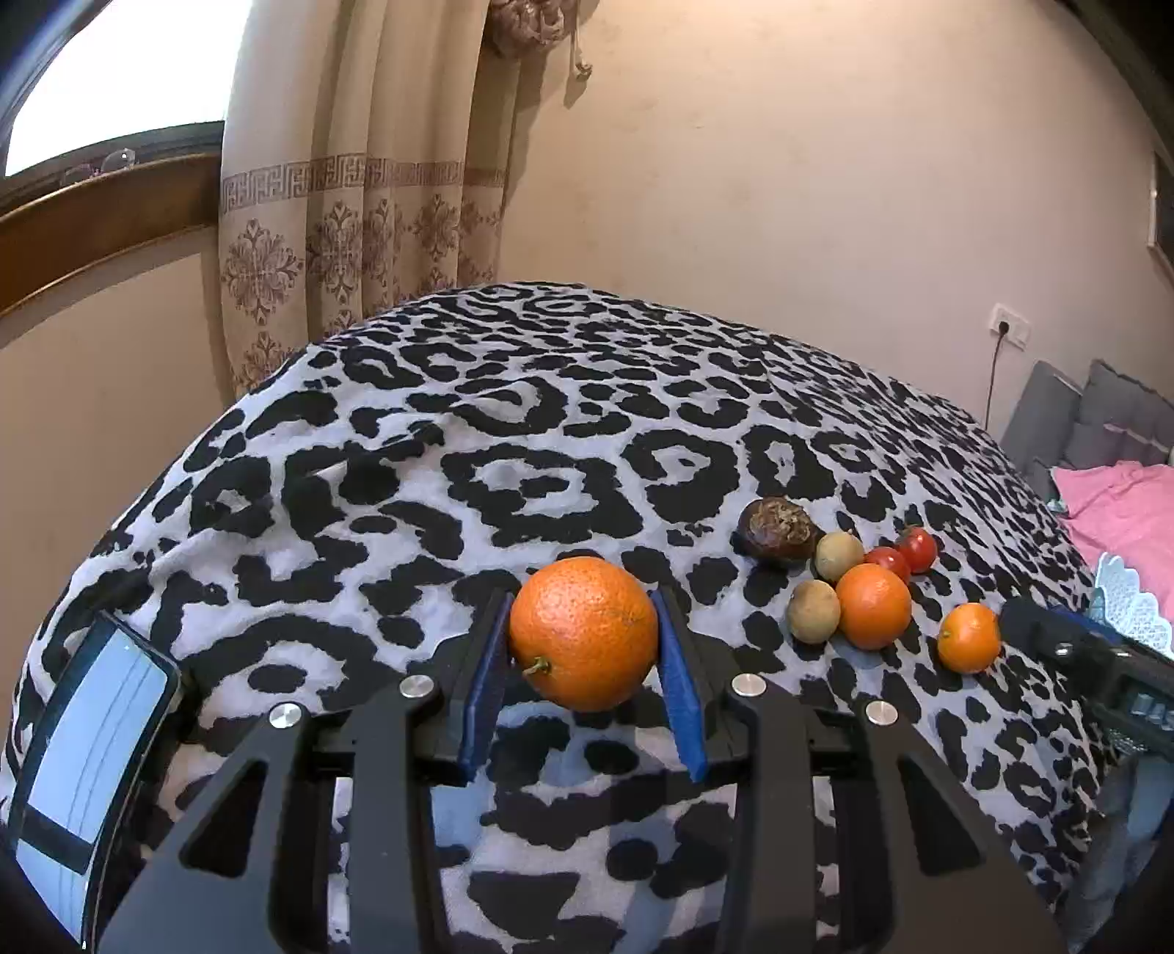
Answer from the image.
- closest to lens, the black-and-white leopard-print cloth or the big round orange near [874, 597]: the big round orange
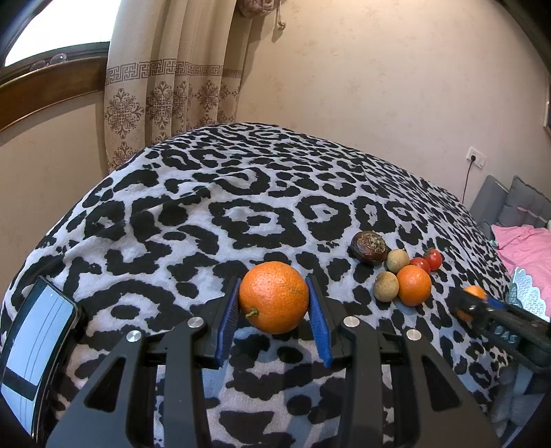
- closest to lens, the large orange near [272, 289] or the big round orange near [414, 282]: the large orange
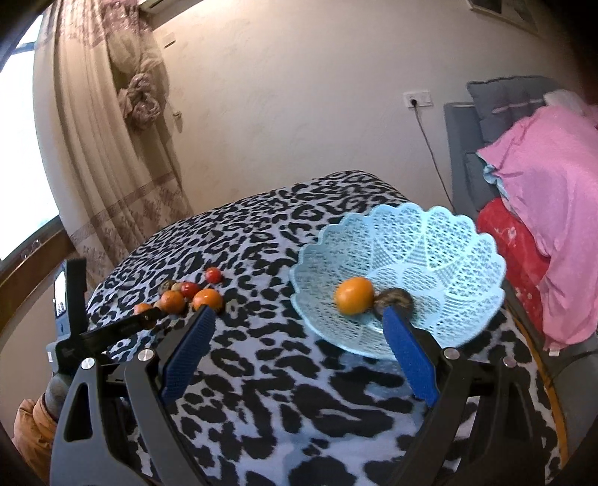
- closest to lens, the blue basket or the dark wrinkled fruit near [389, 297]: the dark wrinkled fruit
